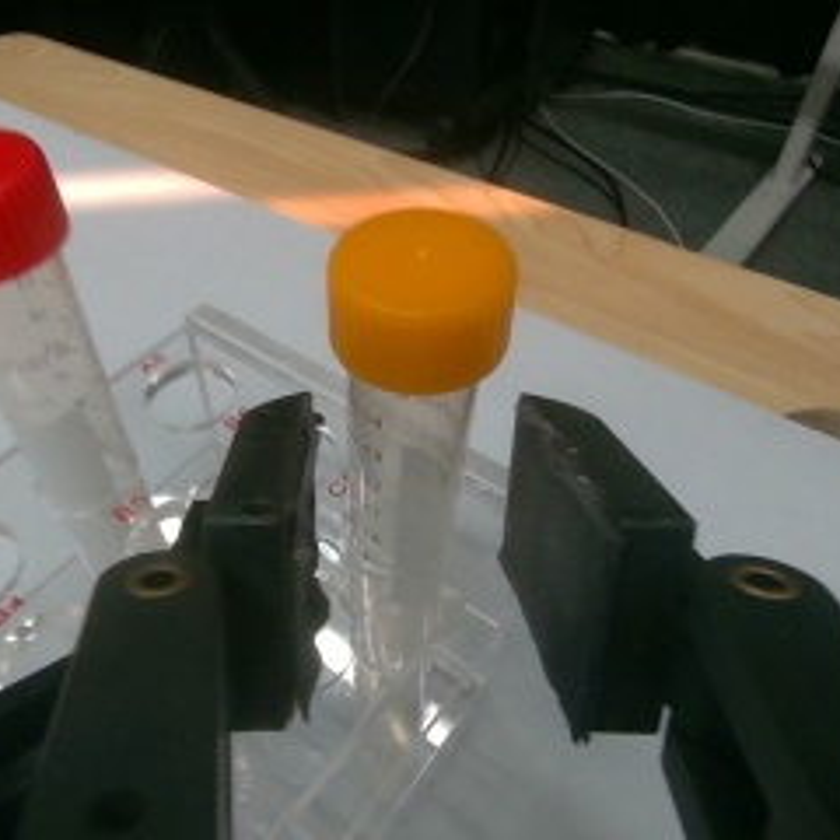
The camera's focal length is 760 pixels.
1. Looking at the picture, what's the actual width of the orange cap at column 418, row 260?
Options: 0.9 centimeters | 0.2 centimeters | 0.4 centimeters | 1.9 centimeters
1.9 centimeters
